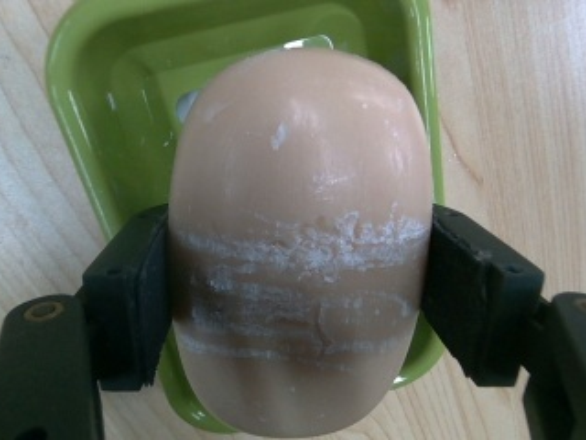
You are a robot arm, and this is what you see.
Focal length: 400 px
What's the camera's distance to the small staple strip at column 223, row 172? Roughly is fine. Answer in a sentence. I don't see any small staple strip in this image.
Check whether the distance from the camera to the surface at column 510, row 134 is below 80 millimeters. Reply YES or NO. NO
